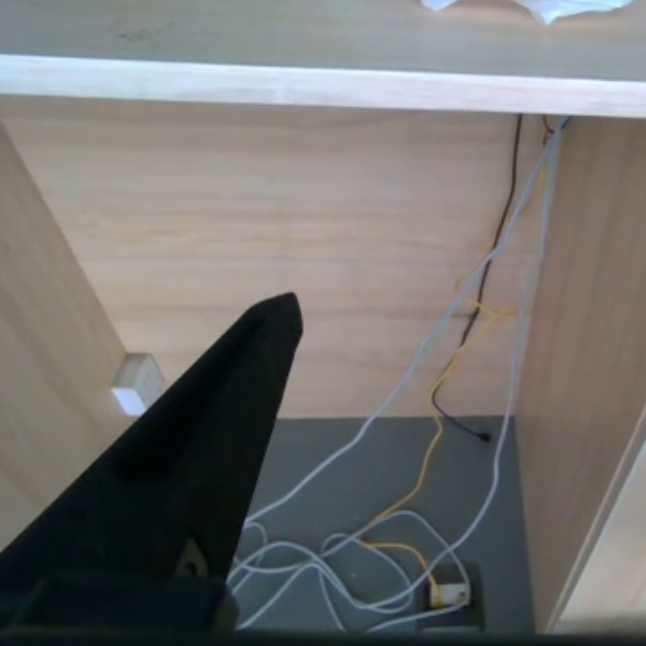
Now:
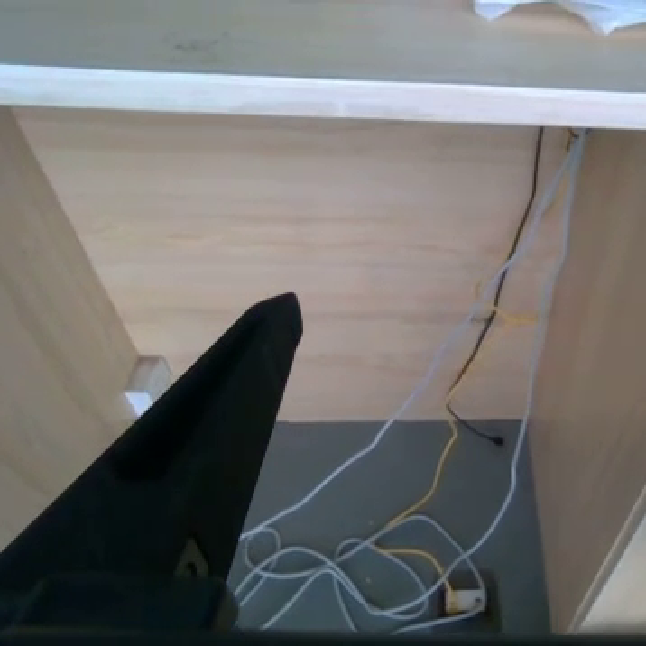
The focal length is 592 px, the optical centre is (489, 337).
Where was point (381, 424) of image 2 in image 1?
[364, 420]
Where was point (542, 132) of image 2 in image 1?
[518, 128]
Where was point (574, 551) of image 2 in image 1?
[554, 543]
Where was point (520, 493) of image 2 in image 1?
[504, 488]
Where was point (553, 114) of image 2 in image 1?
[493, 100]
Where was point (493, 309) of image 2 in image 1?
[477, 305]
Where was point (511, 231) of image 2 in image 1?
[492, 227]
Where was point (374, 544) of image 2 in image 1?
[360, 538]
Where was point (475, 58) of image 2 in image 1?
[417, 46]
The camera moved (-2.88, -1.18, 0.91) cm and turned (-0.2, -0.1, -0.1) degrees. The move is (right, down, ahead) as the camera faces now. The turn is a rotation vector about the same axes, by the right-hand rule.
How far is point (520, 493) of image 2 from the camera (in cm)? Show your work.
In image 1: (504, 488)
Lens distortion: small
Without the rotation = (504, 488) rotated by (0.2, 0.1, 0.1) degrees = (505, 486)
Parallax in x = 505 - 520 = -15 px
Pixels from centre = 505 - 489 = 16 px
Depth = (focal length * move right - pixels from centre * move ahead) / parallax = (592 * (-2.88) - 16 * 0.91) / (-15) = (-1704.96 - 14.56) / (-15) = -1719.52 / (-15) = 114.6 cm
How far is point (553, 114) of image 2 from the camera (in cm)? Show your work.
In image 1: (493, 100)
Lens distortion: small
Without the rotation = (493, 100) rotated by (0.2, 0.1, 0.1) degrees = (494, 98)
Parallax in x = 494 - 553 = -59 px
Pixels from centre = 494 - 489 = 5 px
Depth = (focal length * move right - pixels from centre * move ahead) / parallax = (592 * (-2.88) - 5 * 0.91) / (-59) = (-1704.96 - 4.55) / (-59) = -1709.51 / (-59) = 29.0 cm
